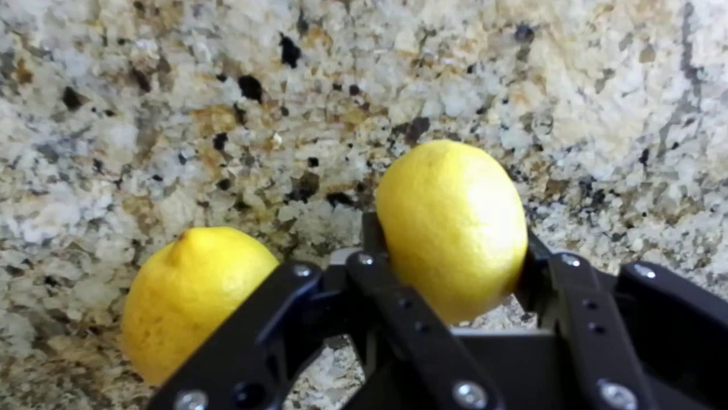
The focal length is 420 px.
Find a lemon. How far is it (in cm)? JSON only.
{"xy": [451, 215], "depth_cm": 13.2}
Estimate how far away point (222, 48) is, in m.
0.17
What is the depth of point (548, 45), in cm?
18.0
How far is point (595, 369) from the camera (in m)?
0.07
